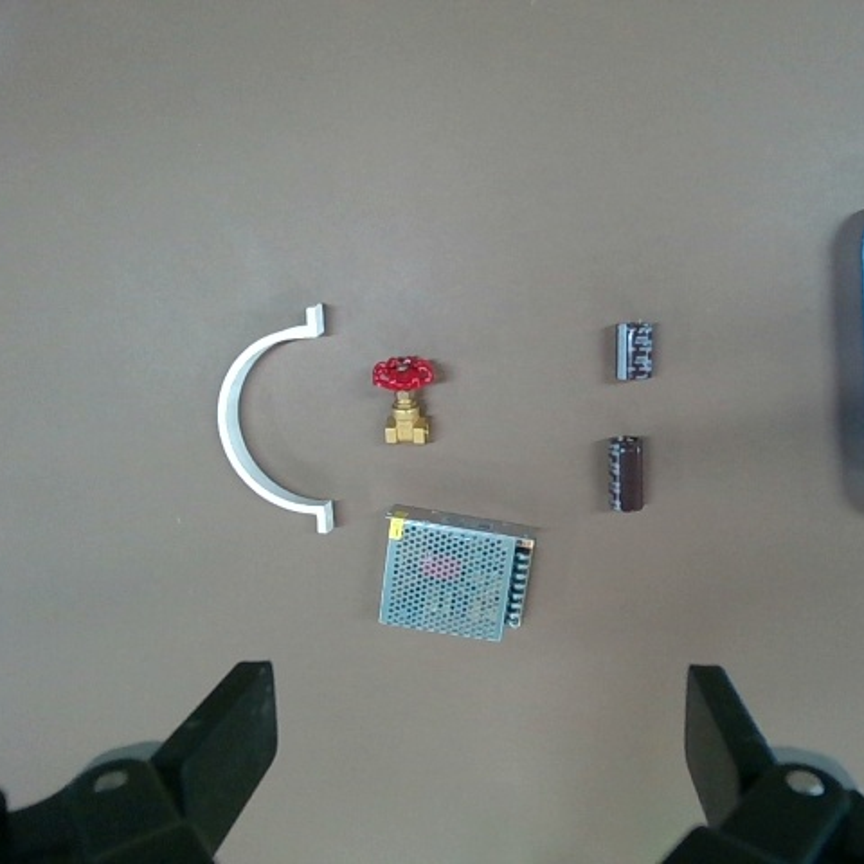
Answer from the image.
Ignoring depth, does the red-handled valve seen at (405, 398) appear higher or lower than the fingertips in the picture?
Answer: higher
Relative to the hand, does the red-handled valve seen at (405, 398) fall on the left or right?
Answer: left
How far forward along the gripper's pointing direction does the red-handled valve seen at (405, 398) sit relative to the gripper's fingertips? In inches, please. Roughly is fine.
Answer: 17
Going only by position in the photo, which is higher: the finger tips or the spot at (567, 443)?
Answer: the spot at (567, 443)
